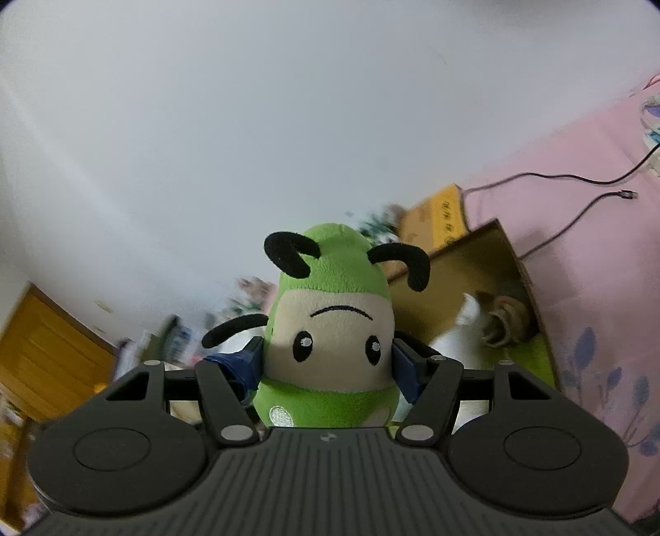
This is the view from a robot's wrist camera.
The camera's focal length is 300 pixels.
How far back from the lens is pixel column 111, row 146?
A) 576 mm B) 960 mm
A) 576 mm
how far apart pixel column 538, row 70 and pixel column 446, row 144
A) 214 mm B) 324 mm
A) 214 mm
What distance is pixel column 418, row 182 from the camera at?
A) 530 mm B) 1791 mm C) 975 mm D) 3290 mm
A) 530 mm
In this picture, how far from the camera is pixel column 489, row 243?
A) 283 mm B) 578 mm
A) 283 mm
